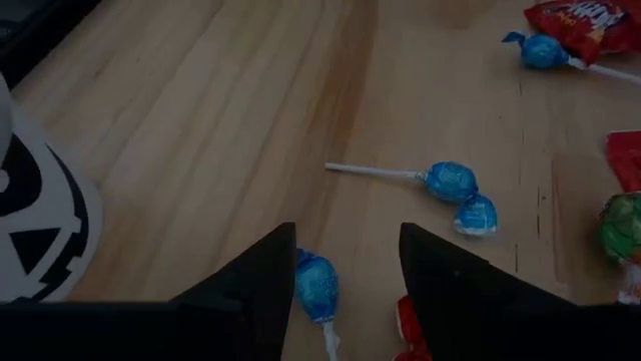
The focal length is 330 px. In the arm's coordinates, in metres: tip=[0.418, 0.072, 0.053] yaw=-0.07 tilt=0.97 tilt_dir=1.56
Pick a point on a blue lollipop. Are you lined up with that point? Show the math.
Blue lollipop: pixel (315, 286)
Going straight down, the gripper lands at: (356, 287)
Gap right in the image: about -0.017 m
Gap up in the image: about -0.003 m
Image right, in the arm's axes = (cos(yaw), sin(yaw)) = (cos(-0.07), sin(-0.07)) = (0.998, -0.070)
Image up, in the arm's axes = (-sin(yaw), cos(yaw)) = (0.070, 0.998)
Move = gap right * image right + gap up * image up = -0.017 * (0.998, -0.070) + (-0.003) * (0.070, 0.998) = (-0.017, -0.002) m
Goal = tip + move = (0.418, 0.072) + (-0.017, -0.002) = (0.401, 0.070) m
Distance to move = sqrt((-0.017)^2 + (-0.002)^2) = 0.017 m
Lined up (within 0.02 m)? 0.017 < 0.02, so yes
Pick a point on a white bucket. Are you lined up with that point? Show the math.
White bucket: pixel (34, 217)
Going straight down, the gripper lands at: (356, 287)
Gap right in the image: about -0.134 m
Gap up in the image: about 0.020 m
Image right, in the arm's axes = (cos(yaw), sin(yaw)) = (cos(-0.07), sin(-0.07)) = (0.998, -0.070)
Image up, in the arm's axes = (-sin(yaw), cos(yaw)) = (0.070, 0.998)
Move = gap right * image right + gap up * image up = -0.134 * (0.998, -0.070) + 0.020 * (0.070, 0.998) = (-0.132, 0.029) m
Goal = tip + move = (0.418, 0.072) + (-0.132, 0.029) = (0.286, 0.101) m
Distance to move = sqrt((-0.132)^2 + 0.029^2) = 0.135 m
Lined up (within 0.02 m)? 0.135 >= 0.02, so no
